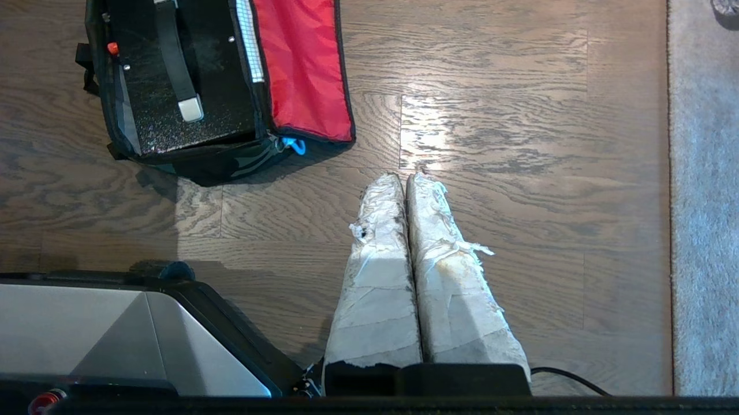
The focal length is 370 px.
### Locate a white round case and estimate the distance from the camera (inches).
I don't see the white round case anywhere in the frame.

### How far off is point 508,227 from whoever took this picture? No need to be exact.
roughly 23 inches

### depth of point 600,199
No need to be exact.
roughly 23 inches

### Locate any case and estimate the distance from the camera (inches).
213,104, 18 inches

